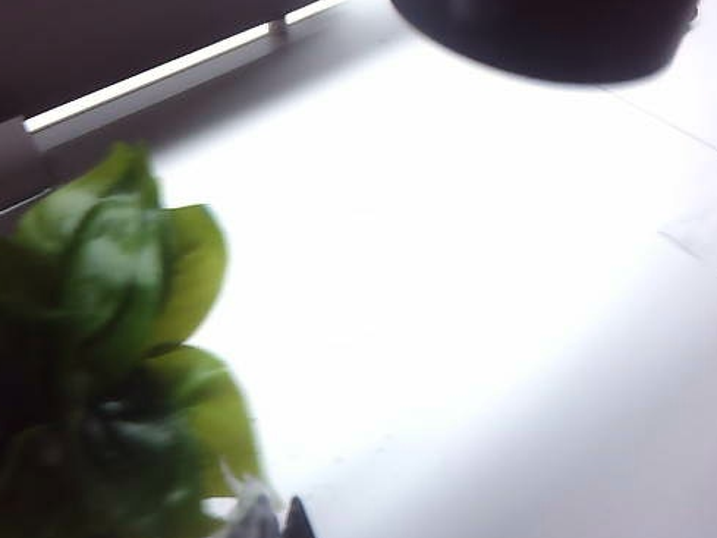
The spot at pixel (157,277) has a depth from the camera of 23.1 centimetres.
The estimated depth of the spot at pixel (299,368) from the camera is 49.7 centimetres.
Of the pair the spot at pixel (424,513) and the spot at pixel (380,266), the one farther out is the spot at pixel (380,266).
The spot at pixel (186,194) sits 61.4 centimetres from the camera.
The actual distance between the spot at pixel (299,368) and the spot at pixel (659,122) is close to 46.6 centimetres.
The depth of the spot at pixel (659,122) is 69.8 centimetres.
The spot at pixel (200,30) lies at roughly 70.5 centimetres from the camera.
